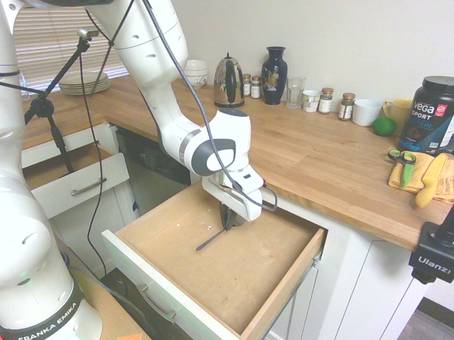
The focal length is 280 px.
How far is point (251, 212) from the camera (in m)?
0.658
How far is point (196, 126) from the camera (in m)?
0.621
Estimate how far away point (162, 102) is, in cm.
57.5
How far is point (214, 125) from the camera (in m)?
0.591
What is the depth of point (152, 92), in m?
0.527
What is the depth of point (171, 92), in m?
0.580
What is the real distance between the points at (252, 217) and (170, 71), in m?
0.383
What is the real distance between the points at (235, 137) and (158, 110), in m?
0.172
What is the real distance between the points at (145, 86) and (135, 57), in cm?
6.3
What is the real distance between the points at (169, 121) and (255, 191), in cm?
25.6
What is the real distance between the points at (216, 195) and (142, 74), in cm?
40.0
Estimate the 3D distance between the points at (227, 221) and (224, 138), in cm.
27.7
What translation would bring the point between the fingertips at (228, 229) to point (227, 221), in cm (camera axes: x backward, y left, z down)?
2.8, 0.4, -2.7
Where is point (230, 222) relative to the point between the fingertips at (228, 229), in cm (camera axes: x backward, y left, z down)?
3.1, -0.6, -2.4
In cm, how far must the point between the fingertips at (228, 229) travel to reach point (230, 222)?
4.2
